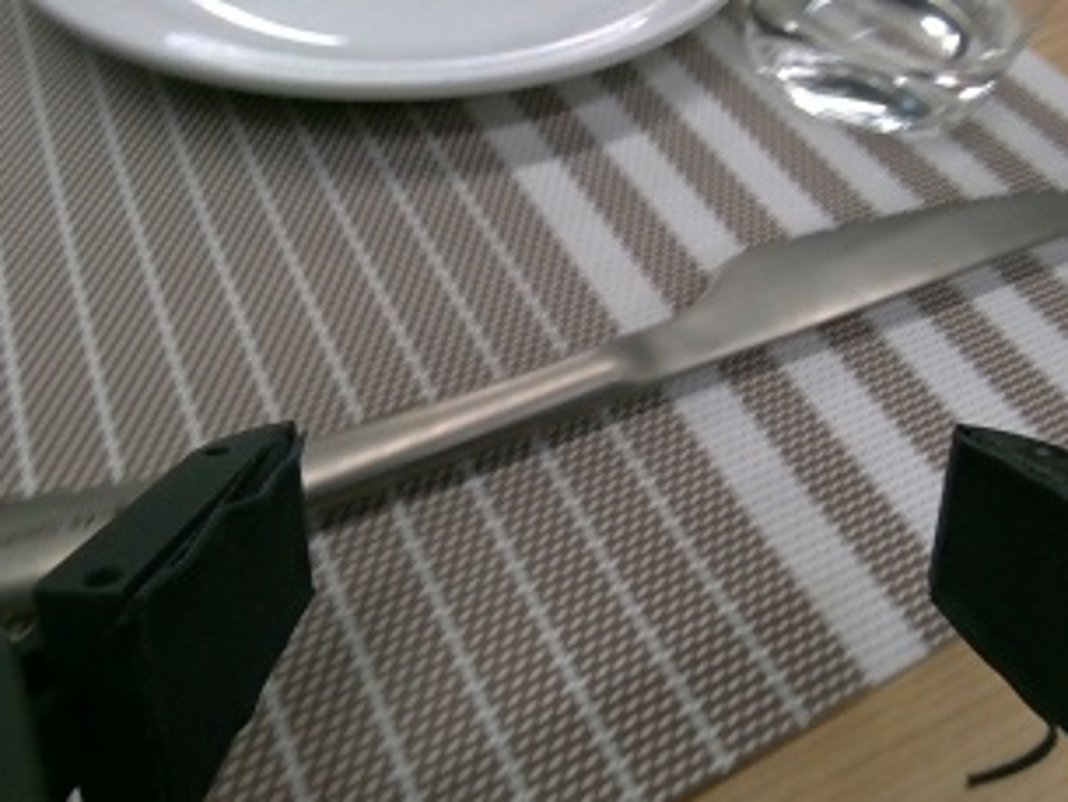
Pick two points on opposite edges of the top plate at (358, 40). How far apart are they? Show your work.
Physical span: about 11.5 cm
Edge pixels: (103, 49), (653, 49)
Span in the image = 653 - 103 = 550 px
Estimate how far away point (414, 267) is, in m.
0.149
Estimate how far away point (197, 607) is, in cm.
6.7
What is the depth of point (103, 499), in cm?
11.3
